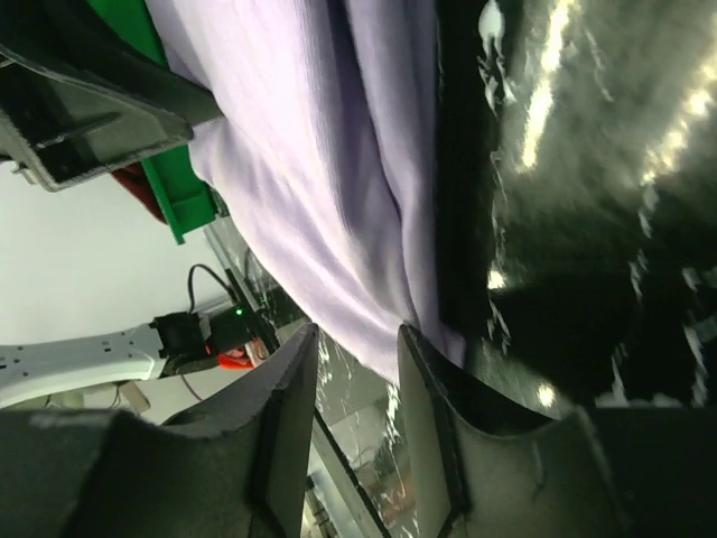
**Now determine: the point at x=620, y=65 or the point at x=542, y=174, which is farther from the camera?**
point at x=542, y=174

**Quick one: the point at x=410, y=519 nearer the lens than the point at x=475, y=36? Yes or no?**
no

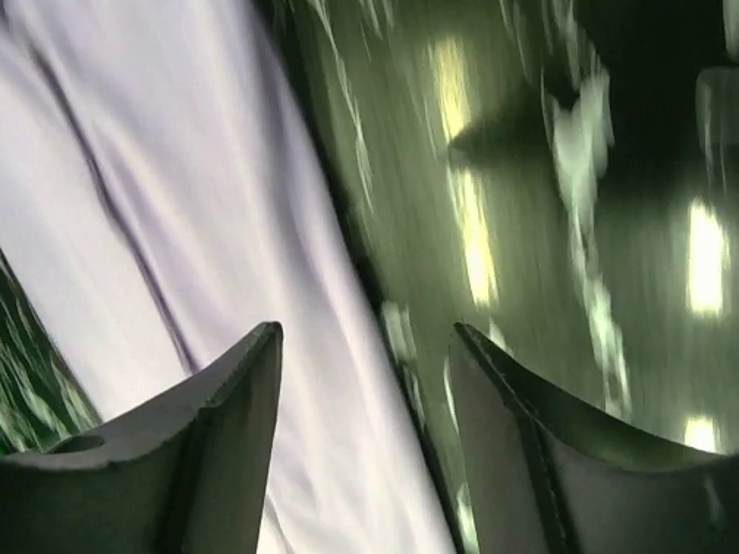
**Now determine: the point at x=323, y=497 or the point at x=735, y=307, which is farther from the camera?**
point at x=323, y=497

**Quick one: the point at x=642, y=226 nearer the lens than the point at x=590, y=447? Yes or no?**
no

